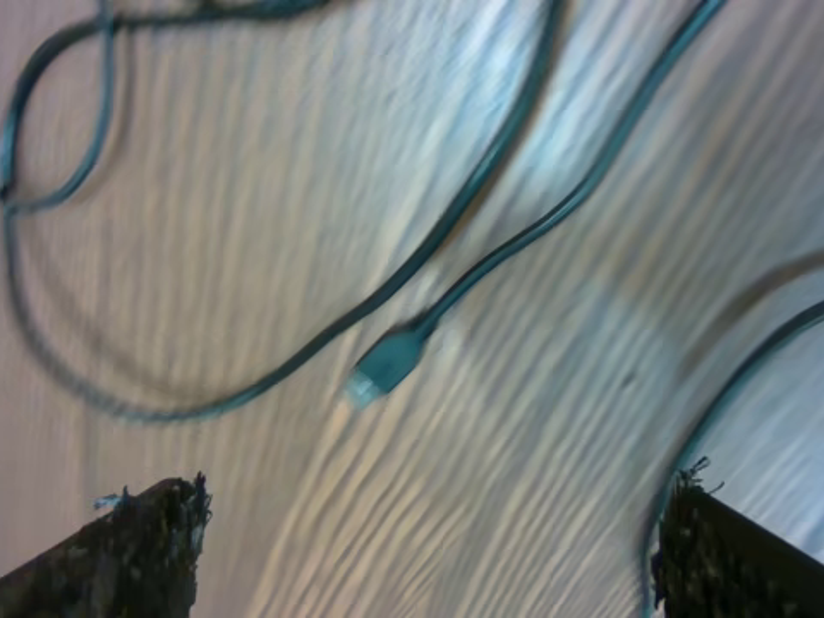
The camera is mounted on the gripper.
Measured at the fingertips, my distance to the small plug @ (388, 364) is 0.11 m.
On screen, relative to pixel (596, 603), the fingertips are higher.
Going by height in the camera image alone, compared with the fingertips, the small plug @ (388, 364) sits higher.
